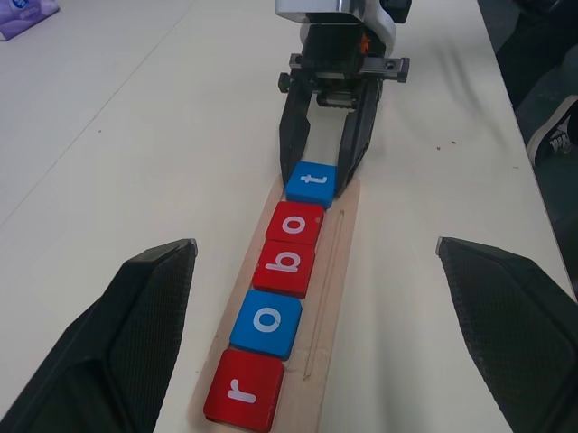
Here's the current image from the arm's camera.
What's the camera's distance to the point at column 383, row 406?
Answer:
Estimated at 6.1 inches.
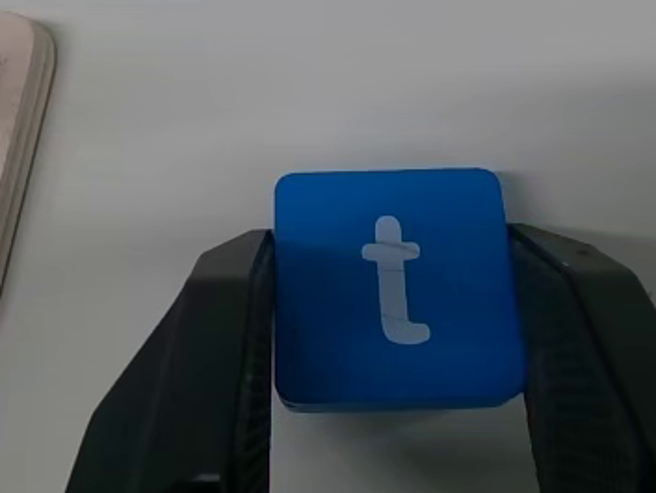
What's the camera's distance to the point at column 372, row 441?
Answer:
Estimated at 4.2 inches.
